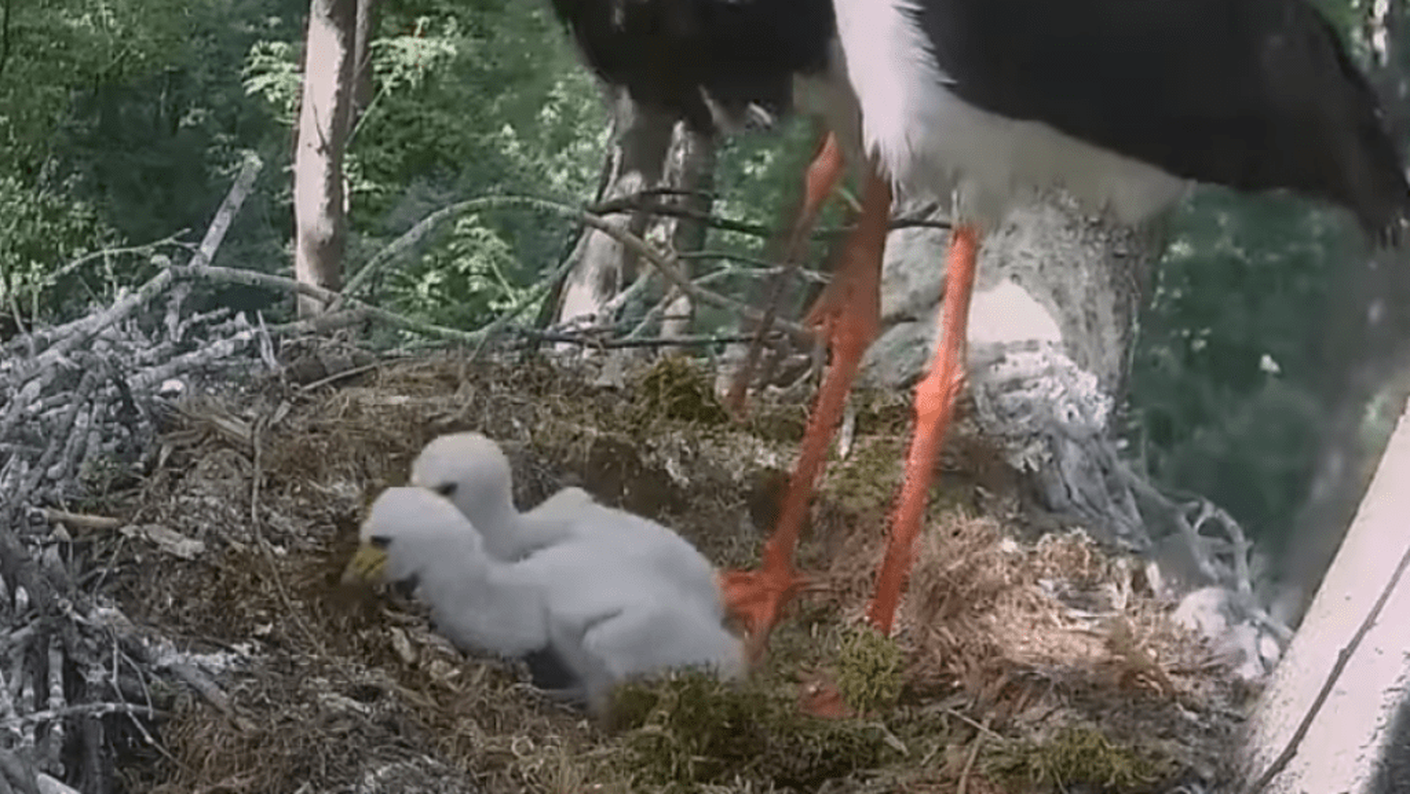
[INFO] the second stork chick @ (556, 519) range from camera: 2250mm
